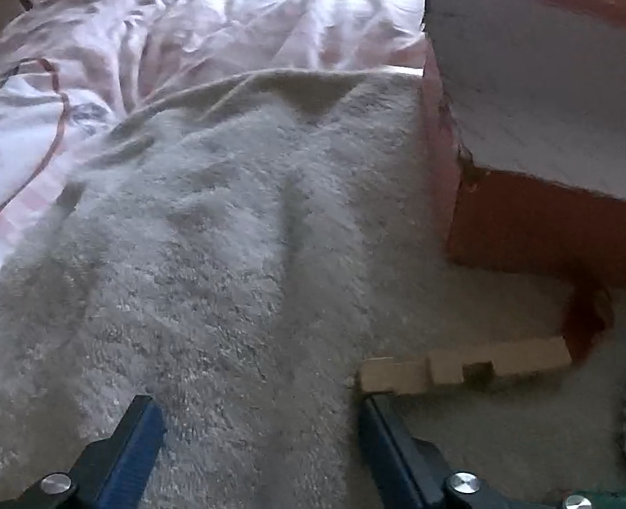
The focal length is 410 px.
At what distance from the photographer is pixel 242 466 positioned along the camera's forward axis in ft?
0.35

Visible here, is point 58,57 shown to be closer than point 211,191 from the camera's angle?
No

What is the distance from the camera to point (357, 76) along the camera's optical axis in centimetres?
27.1

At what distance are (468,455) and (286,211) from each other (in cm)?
12.2

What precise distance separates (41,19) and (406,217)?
523 millimetres

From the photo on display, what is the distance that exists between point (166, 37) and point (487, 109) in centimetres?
39.3

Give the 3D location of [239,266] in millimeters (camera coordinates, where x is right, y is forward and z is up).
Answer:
(-28, 155, -4)

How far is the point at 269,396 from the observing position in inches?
4.79

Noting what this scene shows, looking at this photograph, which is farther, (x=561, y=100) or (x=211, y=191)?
(x=561, y=100)

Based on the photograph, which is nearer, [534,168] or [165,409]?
[165,409]

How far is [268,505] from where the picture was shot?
0.10 metres

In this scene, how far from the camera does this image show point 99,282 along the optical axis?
141 millimetres

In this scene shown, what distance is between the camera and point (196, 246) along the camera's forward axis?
0.16 meters

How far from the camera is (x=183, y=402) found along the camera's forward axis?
11.7 centimetres

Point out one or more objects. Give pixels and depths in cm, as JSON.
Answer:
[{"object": "notched wooden block", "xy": [462, 370], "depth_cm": 12.1}, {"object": "open orange box", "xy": [596, 242], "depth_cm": 13.2}, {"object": "grey towel", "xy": [193, 282], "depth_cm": 14.7}]

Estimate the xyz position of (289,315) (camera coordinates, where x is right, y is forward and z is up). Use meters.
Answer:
(-0.008, 0.142, -0.021)

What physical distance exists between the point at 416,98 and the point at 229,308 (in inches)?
7.41

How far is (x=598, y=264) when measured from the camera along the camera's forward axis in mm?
139
